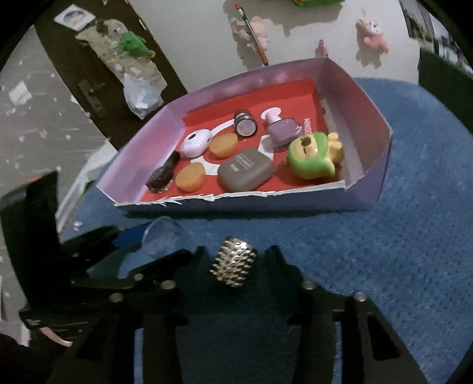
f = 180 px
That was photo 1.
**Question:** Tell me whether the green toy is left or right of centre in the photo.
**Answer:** right

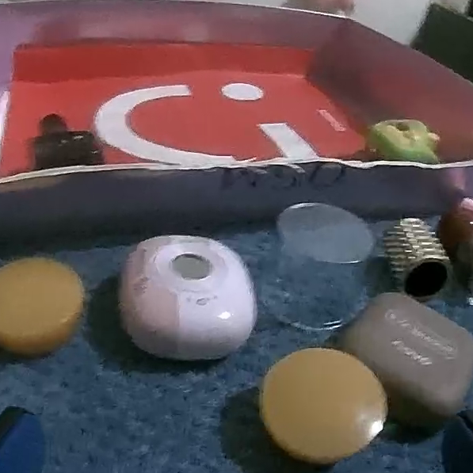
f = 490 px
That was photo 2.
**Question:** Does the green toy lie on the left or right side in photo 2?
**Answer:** right

